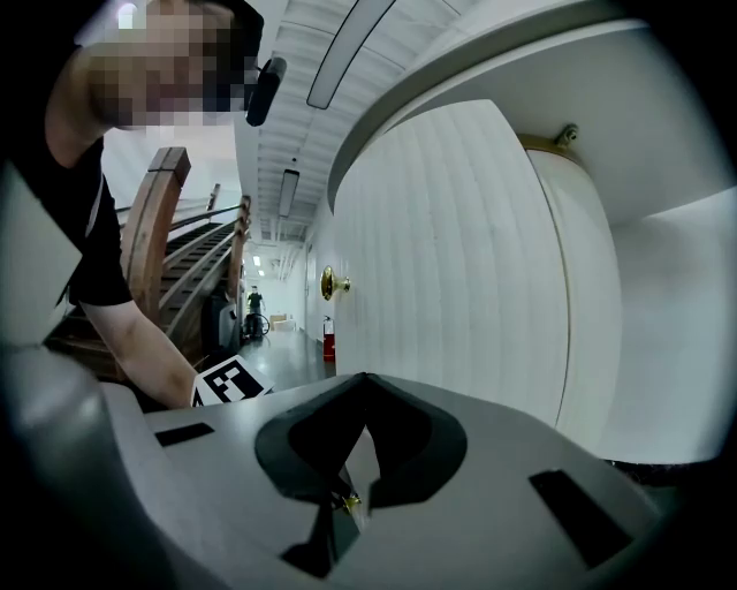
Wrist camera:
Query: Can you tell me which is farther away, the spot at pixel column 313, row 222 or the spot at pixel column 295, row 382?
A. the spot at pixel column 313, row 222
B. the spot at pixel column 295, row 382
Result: A. the spot at pixel column 313, row 222
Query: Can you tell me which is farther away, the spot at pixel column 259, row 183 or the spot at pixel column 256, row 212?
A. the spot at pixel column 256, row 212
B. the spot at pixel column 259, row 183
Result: A. the spot at pixel column 256, row 212
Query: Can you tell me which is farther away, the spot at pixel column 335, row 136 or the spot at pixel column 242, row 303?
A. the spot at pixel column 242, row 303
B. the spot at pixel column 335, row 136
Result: A. the spot at pixel column 242, row 303
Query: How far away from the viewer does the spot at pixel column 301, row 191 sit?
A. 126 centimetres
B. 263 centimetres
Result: B. 263 centimetres
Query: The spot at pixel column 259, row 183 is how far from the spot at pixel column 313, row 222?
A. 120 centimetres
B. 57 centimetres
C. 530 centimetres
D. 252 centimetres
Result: A. 120 centimetres
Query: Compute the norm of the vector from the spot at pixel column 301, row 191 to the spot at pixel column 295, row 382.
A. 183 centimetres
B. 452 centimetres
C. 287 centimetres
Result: C. 287 centimetres
